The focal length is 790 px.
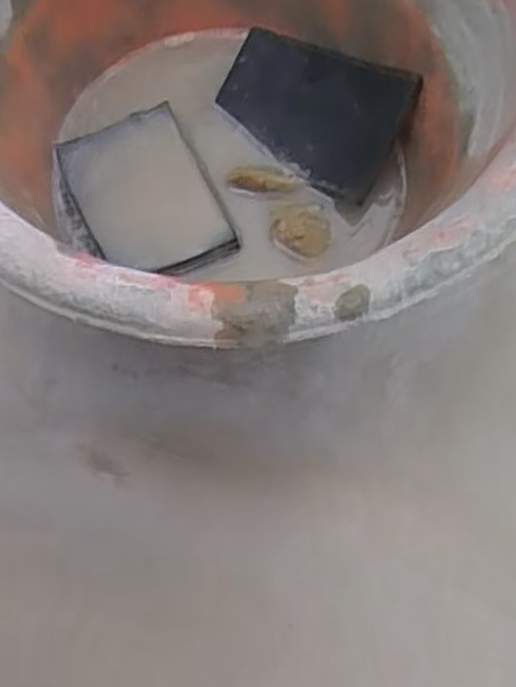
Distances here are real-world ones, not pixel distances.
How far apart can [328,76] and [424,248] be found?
0.577 feet

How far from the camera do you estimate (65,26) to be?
1.240 feet

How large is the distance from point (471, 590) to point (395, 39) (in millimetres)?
259

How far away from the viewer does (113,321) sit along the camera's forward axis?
0.240 m

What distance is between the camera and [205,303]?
237 millimetres

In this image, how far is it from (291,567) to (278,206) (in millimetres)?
170

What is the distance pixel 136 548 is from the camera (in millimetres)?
369

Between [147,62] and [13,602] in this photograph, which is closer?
[13,602]

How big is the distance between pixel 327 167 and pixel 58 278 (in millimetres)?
188

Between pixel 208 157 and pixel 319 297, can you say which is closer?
pixel 319 297

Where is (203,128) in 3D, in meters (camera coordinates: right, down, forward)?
(-0.028, -0.110, 0.403)

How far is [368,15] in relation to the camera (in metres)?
0.382

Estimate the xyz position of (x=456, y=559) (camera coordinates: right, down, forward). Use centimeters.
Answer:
(9.1, 10.0, 37.0)

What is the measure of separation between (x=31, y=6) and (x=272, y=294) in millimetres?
207

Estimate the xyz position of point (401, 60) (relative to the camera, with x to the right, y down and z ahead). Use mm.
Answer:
(68, -135, 377)

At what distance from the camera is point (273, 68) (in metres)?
0.399

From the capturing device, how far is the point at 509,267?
430 millimetres

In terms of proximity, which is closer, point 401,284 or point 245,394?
point 401,284

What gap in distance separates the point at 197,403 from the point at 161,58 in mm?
185

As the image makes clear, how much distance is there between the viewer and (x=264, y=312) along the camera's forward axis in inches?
9.34

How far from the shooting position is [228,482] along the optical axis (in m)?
0.383

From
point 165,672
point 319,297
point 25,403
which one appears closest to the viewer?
point 319,297

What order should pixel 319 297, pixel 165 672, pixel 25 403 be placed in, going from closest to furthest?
pixel 319 297 < pixel 165 672 < pixel 25 403
